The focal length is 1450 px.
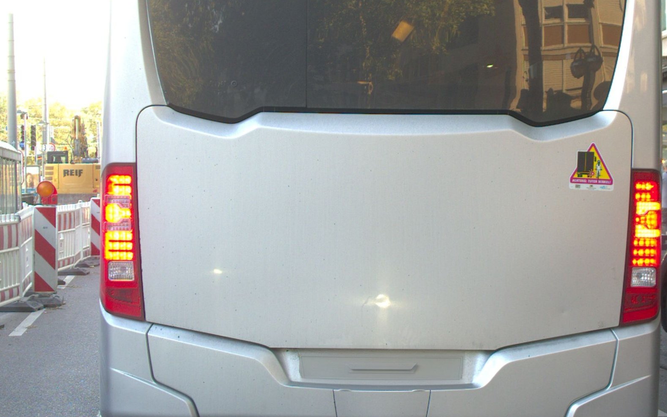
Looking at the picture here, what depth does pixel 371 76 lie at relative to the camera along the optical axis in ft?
20.5

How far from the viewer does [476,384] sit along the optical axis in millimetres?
6339

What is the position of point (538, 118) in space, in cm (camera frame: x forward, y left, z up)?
(627, -88, 38)

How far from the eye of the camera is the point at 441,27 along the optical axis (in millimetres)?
6247

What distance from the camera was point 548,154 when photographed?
626cm

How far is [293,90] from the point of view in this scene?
6234mm

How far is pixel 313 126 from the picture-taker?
6.26m

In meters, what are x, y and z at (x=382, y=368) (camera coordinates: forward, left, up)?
(6.28, -0.21, -0.68)

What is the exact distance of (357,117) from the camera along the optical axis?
20.6ft

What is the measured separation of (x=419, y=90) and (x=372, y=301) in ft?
3.04

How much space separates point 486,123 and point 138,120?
1506 mm

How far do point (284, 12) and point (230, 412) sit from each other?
1728 millimetres

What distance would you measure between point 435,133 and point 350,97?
40 cm

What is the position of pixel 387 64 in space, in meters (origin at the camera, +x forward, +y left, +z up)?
(6.25, -0.23, 0.61)

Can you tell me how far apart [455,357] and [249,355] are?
90 centimetres

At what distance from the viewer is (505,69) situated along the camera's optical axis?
625cm

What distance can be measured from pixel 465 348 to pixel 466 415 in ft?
0.97

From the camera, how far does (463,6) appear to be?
6.28 metres
